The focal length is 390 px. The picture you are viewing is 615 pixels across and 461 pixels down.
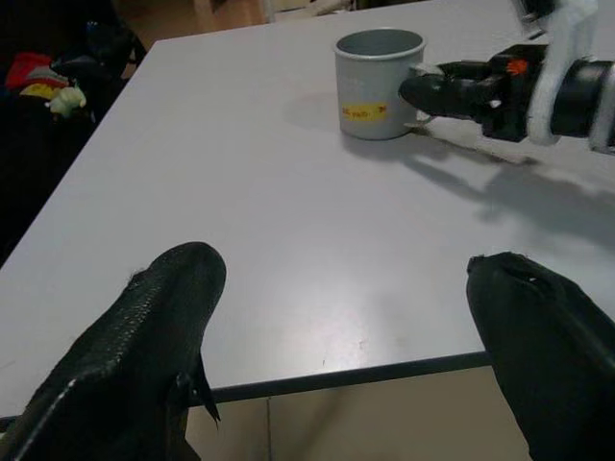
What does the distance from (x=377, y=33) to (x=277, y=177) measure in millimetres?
164

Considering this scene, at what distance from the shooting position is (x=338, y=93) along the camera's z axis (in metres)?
0.360

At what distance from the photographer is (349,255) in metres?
0.266

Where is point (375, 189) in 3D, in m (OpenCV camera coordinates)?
(0.051, -0.034, 0.315)

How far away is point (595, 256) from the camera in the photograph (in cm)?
24.2

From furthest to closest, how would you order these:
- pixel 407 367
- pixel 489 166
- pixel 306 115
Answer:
pixel 306 115, pixel 489 166, pixel 407 367

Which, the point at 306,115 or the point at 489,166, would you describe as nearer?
the point at 489,166

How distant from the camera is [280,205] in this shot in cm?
31.4

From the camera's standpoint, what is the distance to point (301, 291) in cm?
24.9

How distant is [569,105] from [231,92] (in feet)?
1.208

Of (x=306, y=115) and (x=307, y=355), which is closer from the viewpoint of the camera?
(x=307, y=355)

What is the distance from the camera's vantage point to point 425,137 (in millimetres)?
360

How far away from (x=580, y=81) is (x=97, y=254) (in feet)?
1.114

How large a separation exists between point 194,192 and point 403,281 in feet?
0.639

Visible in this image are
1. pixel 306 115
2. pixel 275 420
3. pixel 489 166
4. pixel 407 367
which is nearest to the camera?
pixel 407 367

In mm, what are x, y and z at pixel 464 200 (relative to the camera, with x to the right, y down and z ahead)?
(115, -24, 294)

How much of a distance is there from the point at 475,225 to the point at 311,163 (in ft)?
0.488

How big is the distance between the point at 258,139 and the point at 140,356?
0.350m

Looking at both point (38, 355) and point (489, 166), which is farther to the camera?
point (489, 166)

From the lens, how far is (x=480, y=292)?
9.5cm

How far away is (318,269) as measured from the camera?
0.855ft

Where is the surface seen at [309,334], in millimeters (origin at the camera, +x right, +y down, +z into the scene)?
(-1, 59, 226)

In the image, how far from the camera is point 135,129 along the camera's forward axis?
438mm
